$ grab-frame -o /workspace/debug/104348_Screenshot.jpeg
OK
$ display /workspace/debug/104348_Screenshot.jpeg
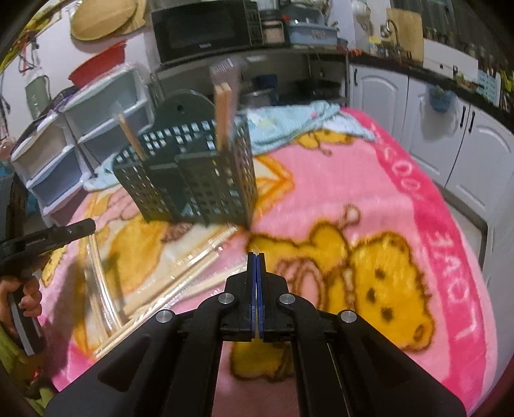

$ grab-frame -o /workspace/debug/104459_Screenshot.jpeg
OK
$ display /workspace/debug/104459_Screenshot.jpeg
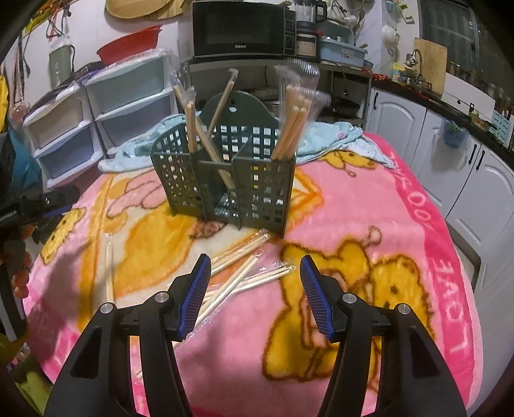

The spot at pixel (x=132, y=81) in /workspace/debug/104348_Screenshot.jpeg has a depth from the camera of 20.6 inches.
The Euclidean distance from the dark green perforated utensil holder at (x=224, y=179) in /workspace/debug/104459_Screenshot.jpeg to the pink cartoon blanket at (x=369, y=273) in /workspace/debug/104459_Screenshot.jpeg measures 8.2 inches.
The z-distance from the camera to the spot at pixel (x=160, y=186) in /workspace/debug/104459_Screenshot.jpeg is 13.4 inches.
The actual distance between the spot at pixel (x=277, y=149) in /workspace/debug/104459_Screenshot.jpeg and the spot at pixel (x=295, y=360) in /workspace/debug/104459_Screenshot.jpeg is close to 7.7 inches.
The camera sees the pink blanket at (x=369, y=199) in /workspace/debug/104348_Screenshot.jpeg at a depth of 9.2 inches.
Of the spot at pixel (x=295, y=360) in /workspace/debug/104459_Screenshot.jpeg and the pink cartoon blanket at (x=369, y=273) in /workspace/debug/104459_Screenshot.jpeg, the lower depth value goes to the spot at pixel (x=295, y=360) in /workspace/debug/104459_Screenshot.jpeg.
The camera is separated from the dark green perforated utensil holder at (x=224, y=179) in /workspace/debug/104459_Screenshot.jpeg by 8.8 inches.
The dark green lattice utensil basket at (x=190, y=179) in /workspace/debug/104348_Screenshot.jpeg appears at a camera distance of 8.0 inches.
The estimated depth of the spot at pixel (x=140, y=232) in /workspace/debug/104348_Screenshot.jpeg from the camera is 10.5 inches.
